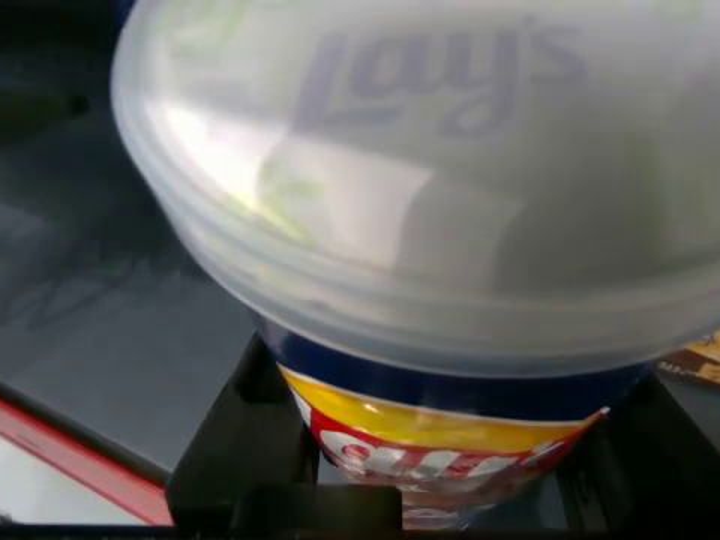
<question>Range to the point at <141, 356> (metres)? Digits only.</question>
<answer>0.360</answer>
<question>What is the distance between the camera and the point at <83, 306> (metres)? Digits only.</question>
<answer>0.398</answer>
<question>Tell me the distance from the viewpoint to the point at <128, 429>. I need it in metres. Digits only.</question>
<answer>0.321</answer>
